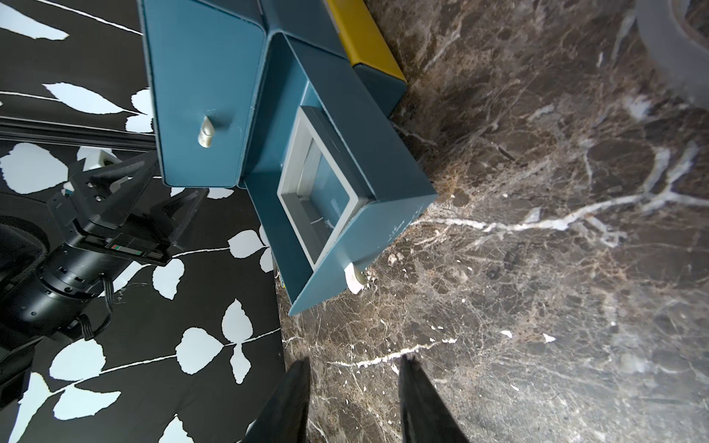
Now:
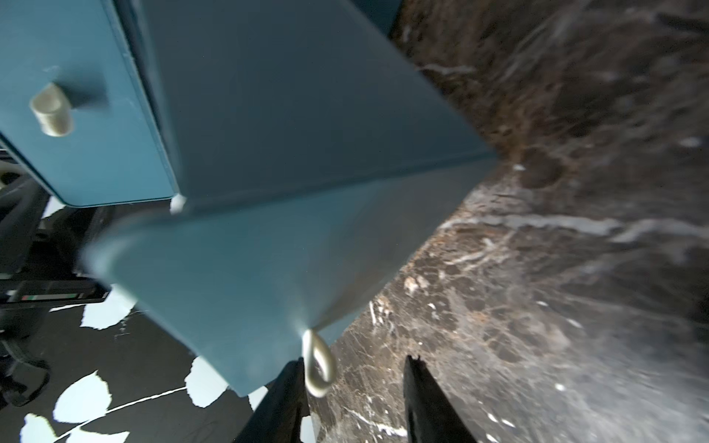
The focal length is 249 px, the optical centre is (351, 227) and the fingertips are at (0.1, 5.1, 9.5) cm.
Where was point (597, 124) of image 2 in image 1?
[481, 183]
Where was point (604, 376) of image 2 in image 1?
[479, 290]
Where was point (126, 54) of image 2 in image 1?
[252, 107]
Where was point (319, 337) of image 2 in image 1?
[359, 266]
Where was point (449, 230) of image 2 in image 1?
[418, 225]
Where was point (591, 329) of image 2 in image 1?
[475, 270]
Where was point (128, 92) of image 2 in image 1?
[242, 124]
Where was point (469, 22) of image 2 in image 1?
[436, 121]
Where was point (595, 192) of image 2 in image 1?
[479, 211]
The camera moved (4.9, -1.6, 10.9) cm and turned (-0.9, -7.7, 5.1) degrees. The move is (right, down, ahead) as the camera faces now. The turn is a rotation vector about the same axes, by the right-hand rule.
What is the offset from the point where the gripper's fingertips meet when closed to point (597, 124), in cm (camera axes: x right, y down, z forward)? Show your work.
In image 1: (481, 183)
Lens distortion: small
With the camera's turn undone = (481, 183) rotated by (0.9, 7.7, -5.1) degrees = (522, 161)
Shift in x = 522 - 597 = -75 px
Pixels from centre = 522 - 351 = 171 px
Depth = (focal length * move right - pixels from centre * move ahead) / shift = (249 * 4.9 - 171 * 10.9) / (-75) = (1220.1 - 1863.9) / (-75) = -643.8 / (-75) = 8.6 cm
Right of the camera ~ 8.6 cm
Down from the camera ~ -3.3 cm
From the fingertips = (right, down, depth) - fingertips = (8.6, -3.3, 8.6) - (0.1, 5.1, 9.5) = (8.5, -8.4, -0.9) cm
Between the fingers? no
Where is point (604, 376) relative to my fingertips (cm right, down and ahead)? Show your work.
In image 1: (479, 290)
Lens distortion: small
With the camera's turn undone = (479, 290) rotated by (0.9, 7.7, -5.1) degrees = (530, 277)
Shift in y = 277 - 376 = -99 px
Pixels from centre = 277 - 227 = 50 px
Depth = (focal length * move down - pixels from centre * move ahead) / shift = (249 * (-1.6) - 50 * 10.9) / (-99) = (-398.4 - 545) / (-99) = -943.4 / (-99) = 9.5 cm
Right of the camera ~ 9.8 cm
Down from the camera ~ 5.3 cm
From the fingertips = (right, down, depth) - fingertips = (9.8, 5.3, 9.5) - (0.1, 5.1, 9.5) = (9.7, 0.2, 0.0) cm
Between the fingers? no
